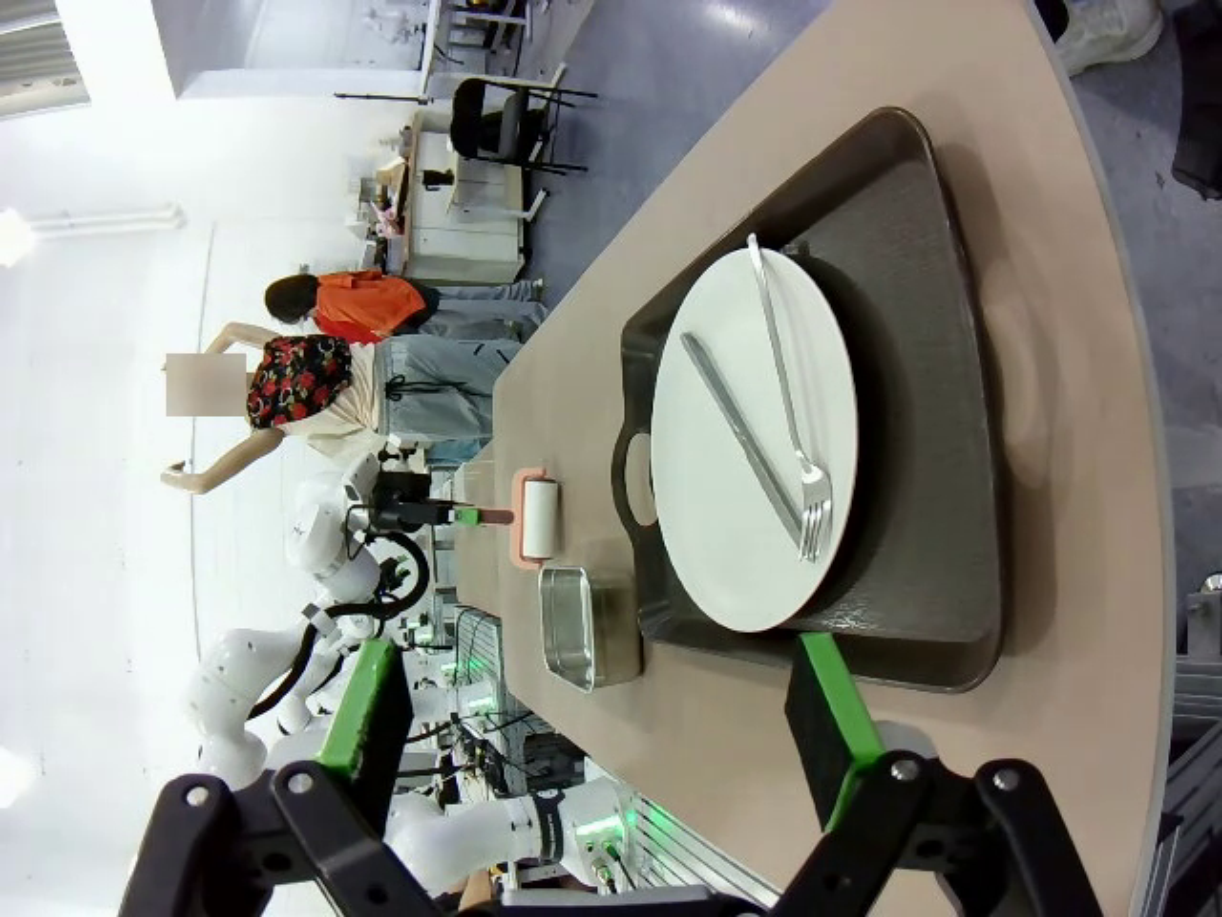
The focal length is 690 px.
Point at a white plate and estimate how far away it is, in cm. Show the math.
Position in the image: (736, 480)
Opposite edges: (755, 279), (755, 631)
Apparent size = 631 − 279 = 352 px
Real size ≈ 23.3 cm
Distance = focal length × real size / apparent size = 690 × 23.3 / 352 = 45.7 cm
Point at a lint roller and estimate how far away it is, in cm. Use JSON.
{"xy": [537, 522], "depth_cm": 89.8}
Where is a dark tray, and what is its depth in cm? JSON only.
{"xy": [927, 287], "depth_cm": 32.2}
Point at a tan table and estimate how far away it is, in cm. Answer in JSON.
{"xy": [1089, 669], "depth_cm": 23.5}
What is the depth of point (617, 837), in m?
1.038
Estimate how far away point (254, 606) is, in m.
4.252
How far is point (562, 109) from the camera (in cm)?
366.7
